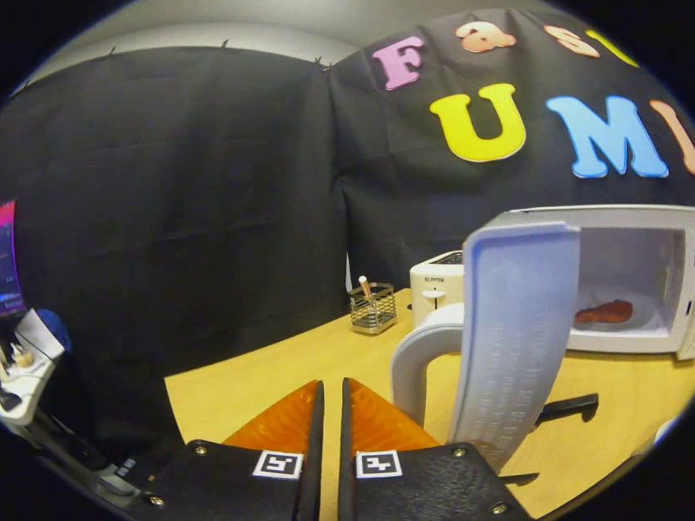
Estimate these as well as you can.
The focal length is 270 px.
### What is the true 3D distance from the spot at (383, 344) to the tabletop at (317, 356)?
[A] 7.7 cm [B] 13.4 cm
B

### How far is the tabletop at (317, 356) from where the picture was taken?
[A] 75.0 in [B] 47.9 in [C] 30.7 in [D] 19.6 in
D

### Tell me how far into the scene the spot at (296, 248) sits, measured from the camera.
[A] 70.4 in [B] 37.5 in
B

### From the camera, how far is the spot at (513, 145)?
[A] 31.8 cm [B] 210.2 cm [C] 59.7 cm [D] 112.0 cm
C

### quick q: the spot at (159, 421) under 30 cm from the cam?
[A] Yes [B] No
B

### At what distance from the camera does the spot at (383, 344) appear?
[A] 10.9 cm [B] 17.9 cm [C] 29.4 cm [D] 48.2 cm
D

